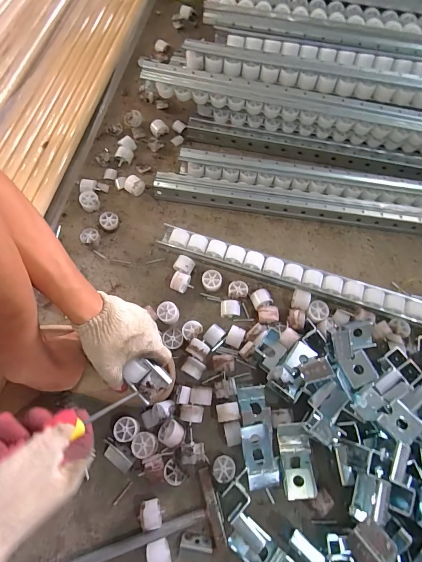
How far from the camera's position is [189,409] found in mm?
496

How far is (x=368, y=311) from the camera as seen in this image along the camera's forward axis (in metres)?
0.572

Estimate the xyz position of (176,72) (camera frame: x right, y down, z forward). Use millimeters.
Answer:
(-68, -410, 643)

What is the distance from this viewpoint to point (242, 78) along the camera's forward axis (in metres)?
0.631

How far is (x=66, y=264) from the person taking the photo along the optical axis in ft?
1.263

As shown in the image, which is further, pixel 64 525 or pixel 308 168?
pixel 308 168

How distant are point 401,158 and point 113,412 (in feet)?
2.434

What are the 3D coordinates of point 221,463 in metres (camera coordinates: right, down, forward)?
(0.015, 0.270, 0.484)

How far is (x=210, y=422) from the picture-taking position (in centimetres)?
52.3

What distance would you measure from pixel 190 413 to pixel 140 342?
14.7cm

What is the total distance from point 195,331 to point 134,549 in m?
0.315

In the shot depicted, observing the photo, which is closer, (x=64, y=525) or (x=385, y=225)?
(x=64, y=525)

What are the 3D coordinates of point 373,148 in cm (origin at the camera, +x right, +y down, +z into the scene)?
(34.4, -28.1, 69.5)

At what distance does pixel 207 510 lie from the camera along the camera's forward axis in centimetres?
46.7

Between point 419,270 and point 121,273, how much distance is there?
1.869 feet

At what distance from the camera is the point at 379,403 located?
48.7 cm

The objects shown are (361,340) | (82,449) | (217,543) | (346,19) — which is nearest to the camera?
(82,449)

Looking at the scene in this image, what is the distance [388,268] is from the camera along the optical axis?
0.628 m

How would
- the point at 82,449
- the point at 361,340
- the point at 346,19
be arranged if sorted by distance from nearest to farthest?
the point at 82,449
the point at 361,340
the point at 346,19

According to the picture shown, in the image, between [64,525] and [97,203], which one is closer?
[64,525]

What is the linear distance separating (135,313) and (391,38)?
0.703 meters

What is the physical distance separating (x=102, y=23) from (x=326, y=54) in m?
0.657

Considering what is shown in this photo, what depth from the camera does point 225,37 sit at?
2.159 feet
